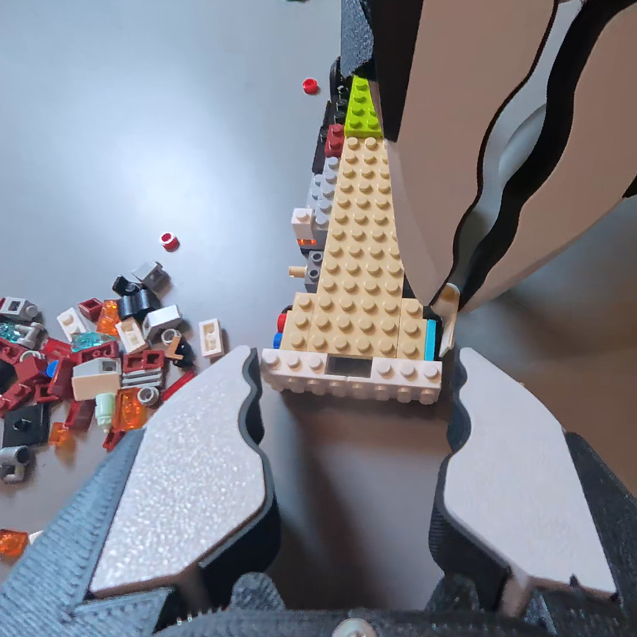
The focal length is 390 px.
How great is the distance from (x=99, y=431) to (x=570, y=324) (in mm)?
194

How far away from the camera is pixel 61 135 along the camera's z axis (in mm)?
258

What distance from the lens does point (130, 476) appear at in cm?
7.8

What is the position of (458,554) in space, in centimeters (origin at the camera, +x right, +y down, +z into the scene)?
(2.6, 4.3, 6.3)

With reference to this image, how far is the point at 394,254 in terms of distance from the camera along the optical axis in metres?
0.152

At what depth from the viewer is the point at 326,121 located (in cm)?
20.2

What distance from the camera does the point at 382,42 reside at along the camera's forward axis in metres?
0.094

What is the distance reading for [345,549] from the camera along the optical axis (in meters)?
0.123

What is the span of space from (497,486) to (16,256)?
0.244m

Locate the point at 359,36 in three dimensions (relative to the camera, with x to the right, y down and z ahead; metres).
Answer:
(0.012, -0.073, 0.116)

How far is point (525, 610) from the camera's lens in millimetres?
53

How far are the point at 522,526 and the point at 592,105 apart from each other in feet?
0.310

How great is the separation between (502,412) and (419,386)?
3.8 cm

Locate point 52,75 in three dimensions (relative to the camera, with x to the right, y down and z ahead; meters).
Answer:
(-0.162, -0.146, 0.288)

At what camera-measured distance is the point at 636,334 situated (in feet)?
0.460

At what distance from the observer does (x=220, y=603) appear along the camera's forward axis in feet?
0.209

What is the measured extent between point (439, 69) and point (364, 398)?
9.8 centimetres

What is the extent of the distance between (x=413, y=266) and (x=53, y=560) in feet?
0.372
